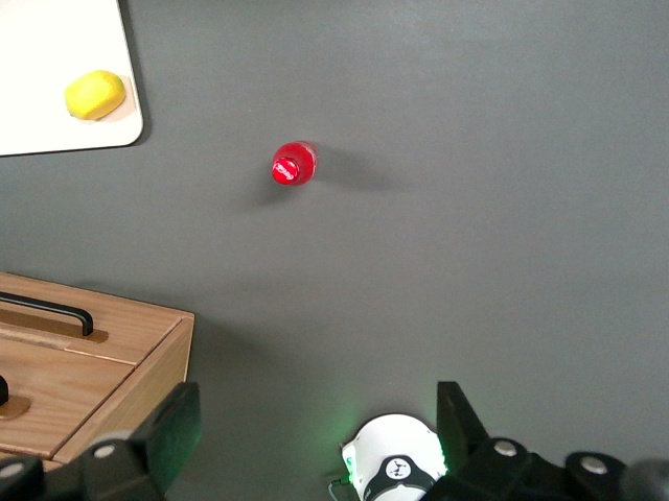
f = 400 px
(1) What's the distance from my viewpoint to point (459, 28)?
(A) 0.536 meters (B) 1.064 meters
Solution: (A) 0.536 meters
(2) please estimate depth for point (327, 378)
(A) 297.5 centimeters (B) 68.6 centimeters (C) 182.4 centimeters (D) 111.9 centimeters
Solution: (B) 68.6 centimeters
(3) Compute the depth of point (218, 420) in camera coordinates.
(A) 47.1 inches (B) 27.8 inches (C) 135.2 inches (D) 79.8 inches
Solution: (B) 27.8 inches
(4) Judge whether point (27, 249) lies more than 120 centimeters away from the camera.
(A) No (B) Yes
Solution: (A) No
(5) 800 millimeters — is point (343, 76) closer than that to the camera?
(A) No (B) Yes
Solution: (B) Yes
